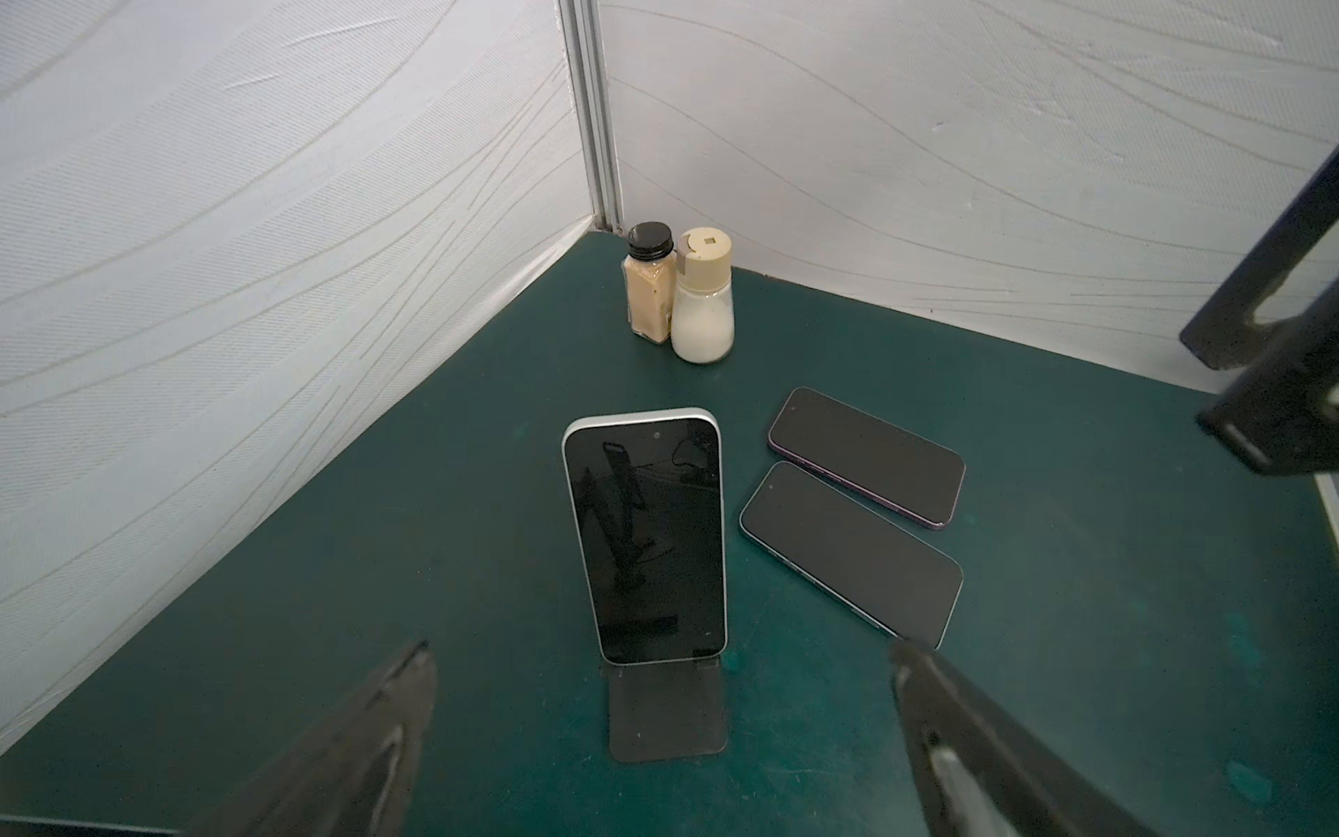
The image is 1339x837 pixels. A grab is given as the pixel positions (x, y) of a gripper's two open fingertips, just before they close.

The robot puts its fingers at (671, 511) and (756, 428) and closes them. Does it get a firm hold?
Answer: No

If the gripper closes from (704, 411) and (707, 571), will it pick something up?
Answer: Yes

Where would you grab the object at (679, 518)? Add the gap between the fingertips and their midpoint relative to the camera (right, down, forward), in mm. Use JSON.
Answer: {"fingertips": [[561, 470], [730, 462]], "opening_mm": 82, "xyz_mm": [-8, 29, 225]}

